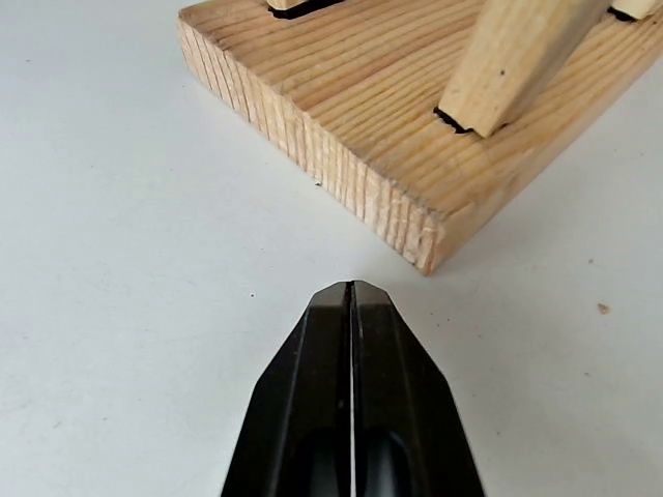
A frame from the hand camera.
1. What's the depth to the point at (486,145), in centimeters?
10.9 centimeters
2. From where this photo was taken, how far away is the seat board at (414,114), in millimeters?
114 millimeters
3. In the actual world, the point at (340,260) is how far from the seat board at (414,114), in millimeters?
60 millimeters
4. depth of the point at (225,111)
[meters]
0.140 meters
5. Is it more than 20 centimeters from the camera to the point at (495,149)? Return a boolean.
false
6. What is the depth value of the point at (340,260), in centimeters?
11.2 centimeters
